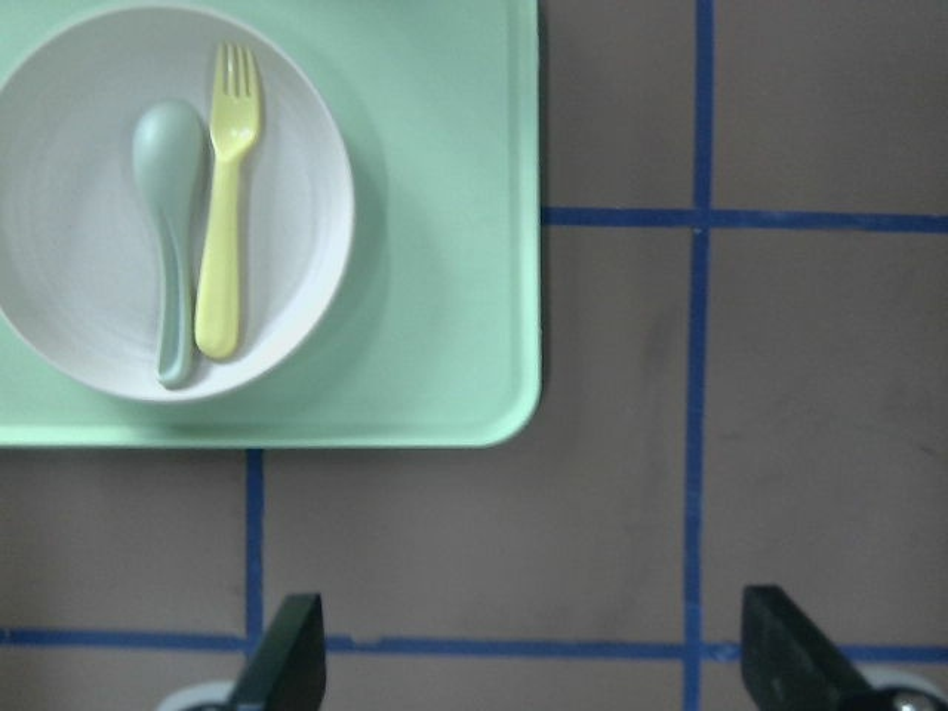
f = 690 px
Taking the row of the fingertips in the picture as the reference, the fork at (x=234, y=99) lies above it.
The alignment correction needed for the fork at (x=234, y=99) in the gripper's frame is 14.2 cm left and 17.2 cm up.
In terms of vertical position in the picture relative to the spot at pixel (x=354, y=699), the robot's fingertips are further up.
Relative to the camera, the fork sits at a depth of 36.2 cm.
